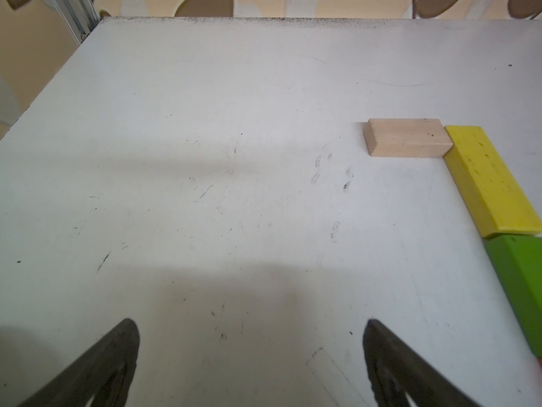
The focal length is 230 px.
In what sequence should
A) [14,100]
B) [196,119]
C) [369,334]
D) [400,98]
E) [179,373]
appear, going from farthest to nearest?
1. [14,100]
2. [400,98]
3. [196,119]
4. [179,373]
5. [369,334]

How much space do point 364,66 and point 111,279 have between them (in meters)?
0.309

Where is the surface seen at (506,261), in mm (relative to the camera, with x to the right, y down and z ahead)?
(140, 32, 149)

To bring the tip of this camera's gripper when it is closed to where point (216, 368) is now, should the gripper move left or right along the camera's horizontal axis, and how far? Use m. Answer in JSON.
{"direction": "left", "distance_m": 0.021}

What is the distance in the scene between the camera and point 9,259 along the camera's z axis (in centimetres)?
13.8

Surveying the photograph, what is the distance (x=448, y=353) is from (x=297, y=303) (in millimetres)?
81

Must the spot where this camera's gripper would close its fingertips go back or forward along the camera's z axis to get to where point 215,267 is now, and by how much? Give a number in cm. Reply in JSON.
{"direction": "forward", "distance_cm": 4.9}

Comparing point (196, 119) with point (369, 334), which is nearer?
point (369, 334)

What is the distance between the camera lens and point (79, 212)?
15.8 cm

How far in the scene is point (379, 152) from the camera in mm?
196

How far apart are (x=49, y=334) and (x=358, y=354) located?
0.571 feet

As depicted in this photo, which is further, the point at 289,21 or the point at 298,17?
the point at 298,17

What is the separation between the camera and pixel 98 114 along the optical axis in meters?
0.212

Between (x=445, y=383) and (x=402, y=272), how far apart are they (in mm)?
89

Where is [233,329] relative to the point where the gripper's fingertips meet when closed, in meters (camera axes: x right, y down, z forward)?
(-0.013, 0.017, 0.033)

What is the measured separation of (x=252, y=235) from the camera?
0.514ft

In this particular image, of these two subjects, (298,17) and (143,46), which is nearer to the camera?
(143,46)

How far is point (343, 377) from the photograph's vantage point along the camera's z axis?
121 millimetres

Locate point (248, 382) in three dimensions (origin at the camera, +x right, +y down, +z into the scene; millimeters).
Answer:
(-12, 86, 117)

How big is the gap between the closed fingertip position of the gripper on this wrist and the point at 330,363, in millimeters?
57

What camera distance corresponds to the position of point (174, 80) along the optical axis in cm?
24.4

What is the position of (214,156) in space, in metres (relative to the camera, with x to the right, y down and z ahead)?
(-0.049, -0.038, 0.191)

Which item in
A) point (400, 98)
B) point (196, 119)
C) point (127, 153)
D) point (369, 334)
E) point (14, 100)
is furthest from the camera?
point (14, 100)

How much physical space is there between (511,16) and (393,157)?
0.328 m

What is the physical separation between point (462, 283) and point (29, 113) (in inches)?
15.41

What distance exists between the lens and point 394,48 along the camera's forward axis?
0.287m

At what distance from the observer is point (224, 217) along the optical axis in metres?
0.162
